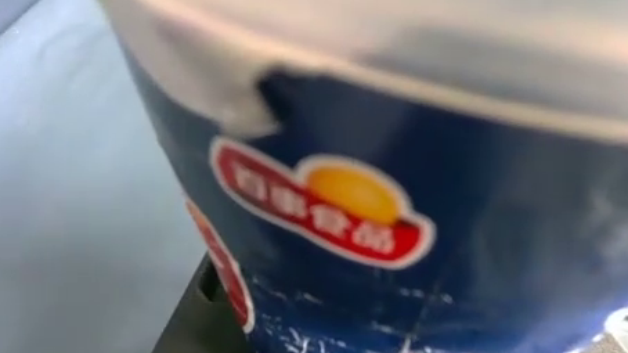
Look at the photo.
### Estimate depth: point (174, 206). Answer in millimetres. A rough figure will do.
233

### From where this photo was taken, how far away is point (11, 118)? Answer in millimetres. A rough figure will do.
253

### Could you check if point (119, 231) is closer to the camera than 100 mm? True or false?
false

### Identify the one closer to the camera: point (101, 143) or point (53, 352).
point (53, 352)

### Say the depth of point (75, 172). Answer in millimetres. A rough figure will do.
238

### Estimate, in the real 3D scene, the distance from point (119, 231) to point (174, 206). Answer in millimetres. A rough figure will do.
28

